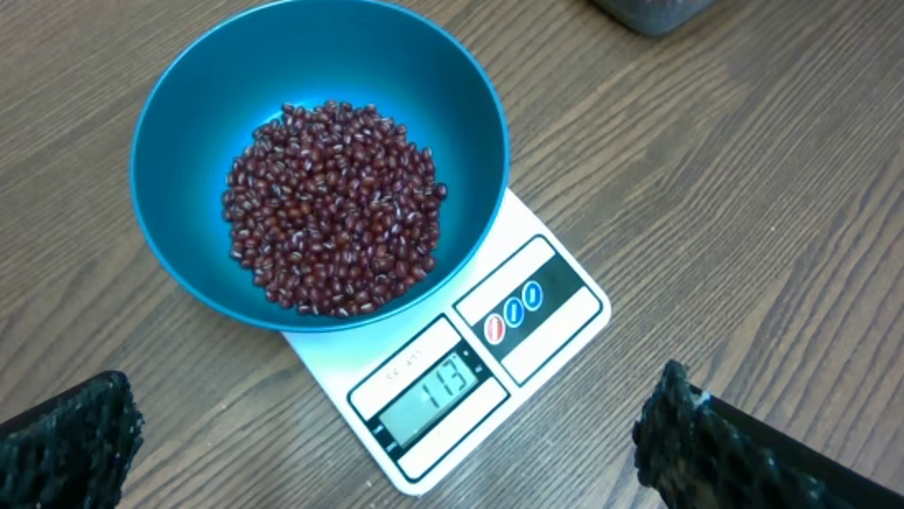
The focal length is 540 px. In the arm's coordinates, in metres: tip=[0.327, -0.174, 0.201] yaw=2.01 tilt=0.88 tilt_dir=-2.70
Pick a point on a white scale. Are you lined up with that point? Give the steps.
White scale: at (427, 374)
Where the gripper would land if it went straight down: (396, 434)
Error right in the picture ≈ 0.016 m
Error up in the picture ≈ 0.029 m
Picture right, in the arm's axes = (cos(yaw), sin(yaw)) = (cos(2.01), sin(2.01)) = (-0.425, 0.905)
Picture up, in the arm's axes = (-sin(yaw), cos(yaw)) = (-0.905, -0.425)
Move = error right × picture right + error up × picture up = 0.016 × (-0.425, 0.905) + 0.029 × (-0.905, -0.425) = (-0.033, 0.002) m
Target = tip + move = (0.327, -0.174) + (-0.033, 0.002) = (0.294, -0.172) m
Distance to move = √((-0.033)² + 0.002²) = 0.033 m
Lined up (within 0.02 m)? 0.033 ≥ 0.02, so no
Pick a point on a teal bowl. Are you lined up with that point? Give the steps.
Teal bowl: at (307, 50)
Where the gripper would land if it went straight down: (396, 434)
Error right in the picture ≈ -0.050 m
Error up in the picture ≈ 0.190 m
Picture right, in the arm's axes = (cos(yaw), sin(yaw)) = (cos(2.01), sin(2.01)) = (-0.425, 0.905)
Picture up, in the arm's axes = (-sin(yaw), cos(yaw)) = (-0.905, -0.425)
Move = error right × picture right + error up × picture up = -0.050 × (-0.425, 0.905) + 0.190 × (-0.905, -0.425) = (-0.151, -0.126) m
Target = tip + move = (0.327, -0.174) + (-0.151, -0.126) = (0.176, -0.300) m
Distance to move = √((-0.151)² + (-0.126)²) = 0.197 m
Lined up (within 0.02 m)? 0.197 ≥ 0.02, so no
